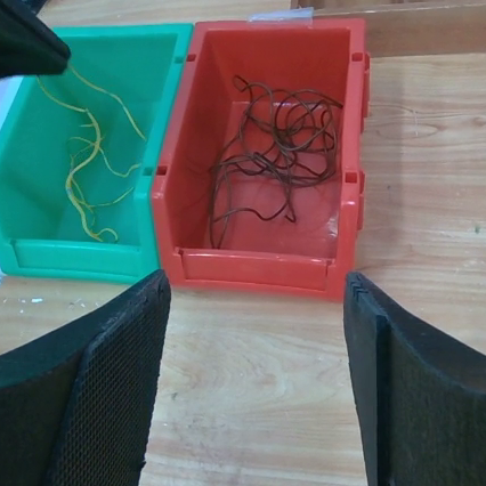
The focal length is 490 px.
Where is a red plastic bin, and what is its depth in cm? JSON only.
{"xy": [280, 257], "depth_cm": 29.7}
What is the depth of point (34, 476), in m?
0.065
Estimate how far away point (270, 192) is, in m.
0.363
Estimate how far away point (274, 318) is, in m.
0.327
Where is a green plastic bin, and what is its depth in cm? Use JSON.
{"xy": [129, 57], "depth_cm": 37.0}
